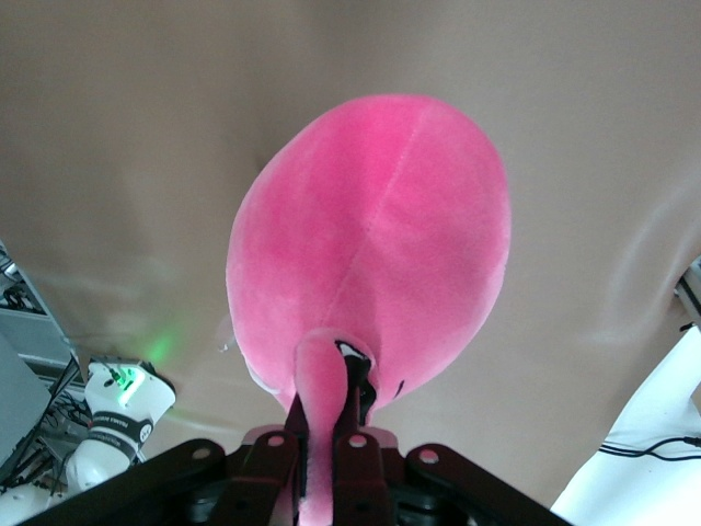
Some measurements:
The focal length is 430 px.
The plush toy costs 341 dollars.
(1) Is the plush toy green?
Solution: No, it's pink.
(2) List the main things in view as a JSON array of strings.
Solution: ["pink plush toy", "black gripper", "white robot arm", "black cables"]
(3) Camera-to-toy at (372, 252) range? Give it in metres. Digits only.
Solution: 0.172
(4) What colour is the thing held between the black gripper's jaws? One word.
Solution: Pink
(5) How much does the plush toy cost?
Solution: 341 dollars
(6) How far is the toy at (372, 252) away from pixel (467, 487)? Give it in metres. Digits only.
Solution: 0.096
